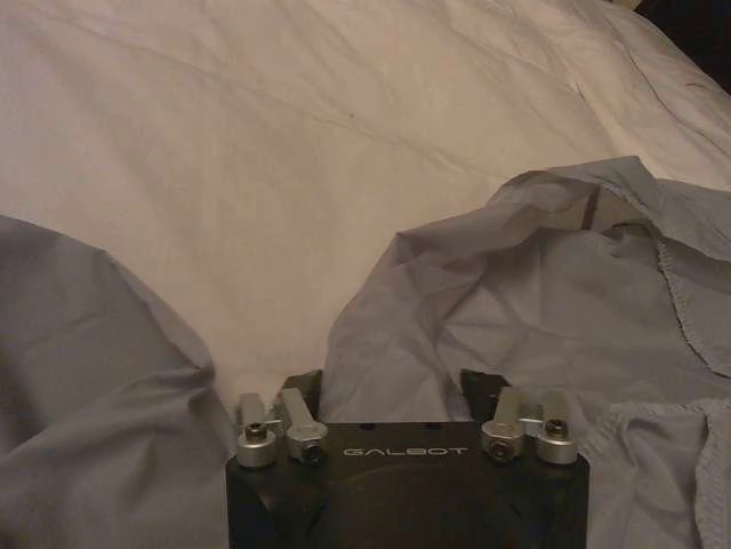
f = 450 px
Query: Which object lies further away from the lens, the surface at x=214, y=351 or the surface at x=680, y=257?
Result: the surface at x=680, y=257
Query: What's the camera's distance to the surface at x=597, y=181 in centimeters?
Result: approx. 27.7 centimeters
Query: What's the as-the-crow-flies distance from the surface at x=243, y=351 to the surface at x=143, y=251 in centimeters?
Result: approx. 6.7 centimeters
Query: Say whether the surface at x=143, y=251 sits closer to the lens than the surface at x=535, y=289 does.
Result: yes
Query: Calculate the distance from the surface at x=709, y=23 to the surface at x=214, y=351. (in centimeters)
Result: approx. 208.0 centimeters
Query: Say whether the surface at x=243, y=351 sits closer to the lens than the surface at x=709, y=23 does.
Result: yes
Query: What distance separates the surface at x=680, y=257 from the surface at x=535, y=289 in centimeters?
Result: approx. 10.0 centimeters
